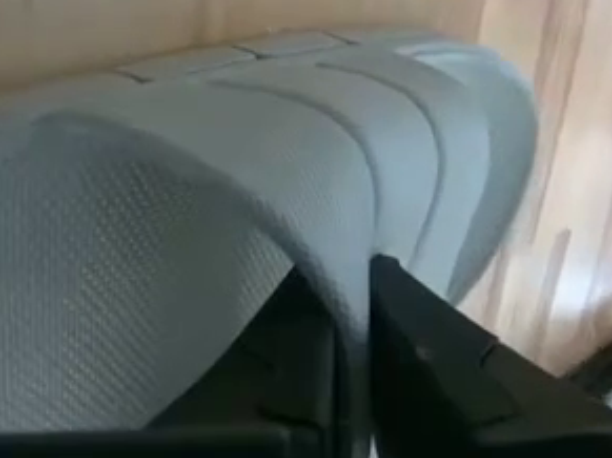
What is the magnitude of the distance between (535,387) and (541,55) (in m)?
0.175

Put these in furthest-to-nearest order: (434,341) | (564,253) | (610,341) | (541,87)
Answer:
(610,341) → (564,253) → (541,87) → (434,341)

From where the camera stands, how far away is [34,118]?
0.348ft

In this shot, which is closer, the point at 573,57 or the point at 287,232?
the point at 287,232

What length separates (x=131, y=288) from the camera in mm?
124

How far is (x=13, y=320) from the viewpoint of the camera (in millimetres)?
115

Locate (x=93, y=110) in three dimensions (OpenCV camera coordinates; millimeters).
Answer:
(-34, -19, 108)

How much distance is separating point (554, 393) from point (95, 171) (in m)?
0.078

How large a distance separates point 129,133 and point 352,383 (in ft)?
0.161

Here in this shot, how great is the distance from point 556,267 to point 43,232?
0.773 ft

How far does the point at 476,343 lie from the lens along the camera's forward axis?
0.253ft

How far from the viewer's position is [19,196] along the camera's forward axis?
0.356 ft

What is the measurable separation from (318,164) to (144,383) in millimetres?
59

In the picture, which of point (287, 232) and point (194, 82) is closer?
point (287, 232)

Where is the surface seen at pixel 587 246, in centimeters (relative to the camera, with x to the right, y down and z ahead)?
(12.5, 0.7, 30.6)

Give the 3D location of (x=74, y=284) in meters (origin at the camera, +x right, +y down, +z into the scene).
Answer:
(-0.040, 0.009, 0.119)

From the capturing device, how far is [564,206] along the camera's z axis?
276mm

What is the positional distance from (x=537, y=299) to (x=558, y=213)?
0.042 metres

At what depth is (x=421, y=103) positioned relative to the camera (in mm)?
134

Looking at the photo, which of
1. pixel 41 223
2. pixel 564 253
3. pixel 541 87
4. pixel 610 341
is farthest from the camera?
pixel 610 341

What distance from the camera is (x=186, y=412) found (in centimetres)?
6.3

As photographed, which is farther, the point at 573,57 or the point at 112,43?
the point at 573,57

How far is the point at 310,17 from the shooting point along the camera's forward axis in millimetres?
151
